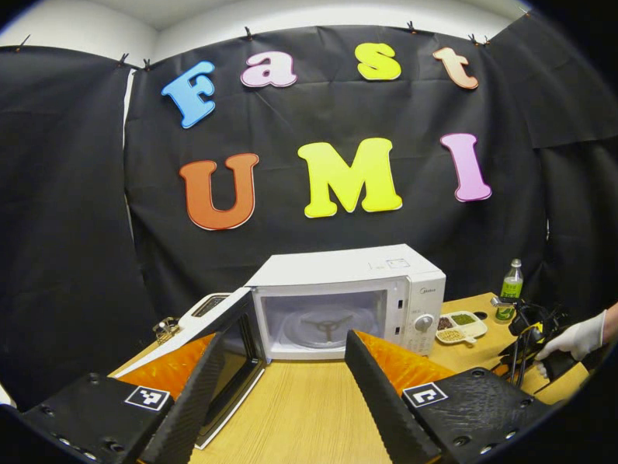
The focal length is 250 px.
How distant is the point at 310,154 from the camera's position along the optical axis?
815 mm

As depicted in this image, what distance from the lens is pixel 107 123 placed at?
0.657 m

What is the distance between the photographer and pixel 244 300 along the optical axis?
0.436 metres

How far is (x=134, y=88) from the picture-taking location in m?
0.761

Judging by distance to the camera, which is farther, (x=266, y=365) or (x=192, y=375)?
(x=266, y=365)

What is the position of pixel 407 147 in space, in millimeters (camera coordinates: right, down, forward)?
(360, -341, 795)

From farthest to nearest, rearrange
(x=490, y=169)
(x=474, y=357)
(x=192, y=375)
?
(x=490, y=169), (x=474, y=357), (x=192, y=375)

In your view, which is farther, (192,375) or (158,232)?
(158,232)

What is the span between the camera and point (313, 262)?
22.67 inches

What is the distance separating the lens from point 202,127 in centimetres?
80.1

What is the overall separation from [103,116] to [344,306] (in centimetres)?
118.7

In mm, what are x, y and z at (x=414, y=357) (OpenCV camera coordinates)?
(57, 74, 107)

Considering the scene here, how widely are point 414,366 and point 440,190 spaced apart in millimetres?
830

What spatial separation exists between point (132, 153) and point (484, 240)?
144.9cm

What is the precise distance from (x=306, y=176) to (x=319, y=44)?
2.216 ft

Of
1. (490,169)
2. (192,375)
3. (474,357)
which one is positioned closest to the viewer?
(192,375)

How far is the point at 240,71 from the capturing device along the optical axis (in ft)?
2.555

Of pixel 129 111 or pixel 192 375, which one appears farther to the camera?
pixel 129 111

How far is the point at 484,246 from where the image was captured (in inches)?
30.58

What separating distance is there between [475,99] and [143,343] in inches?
69.72

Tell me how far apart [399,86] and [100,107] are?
3.962 feet

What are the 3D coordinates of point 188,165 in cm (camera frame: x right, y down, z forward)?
(-44.0, -27.7, 80.6)

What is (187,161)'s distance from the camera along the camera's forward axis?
31.75 inches
